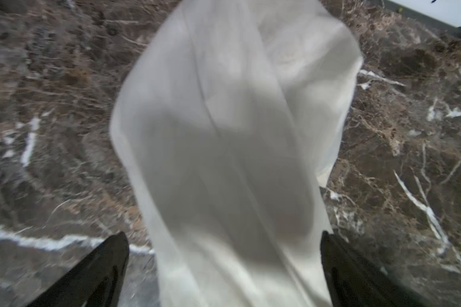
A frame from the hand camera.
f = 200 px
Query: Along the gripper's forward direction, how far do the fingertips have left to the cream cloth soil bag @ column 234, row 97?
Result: About 1.1 inches along the axis.
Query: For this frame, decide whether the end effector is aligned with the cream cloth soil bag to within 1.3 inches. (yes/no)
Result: no
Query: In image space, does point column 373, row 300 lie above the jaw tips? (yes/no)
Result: No.
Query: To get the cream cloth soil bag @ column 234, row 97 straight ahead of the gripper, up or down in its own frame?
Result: It's up.
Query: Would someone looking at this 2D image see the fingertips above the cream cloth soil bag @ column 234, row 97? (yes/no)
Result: No.
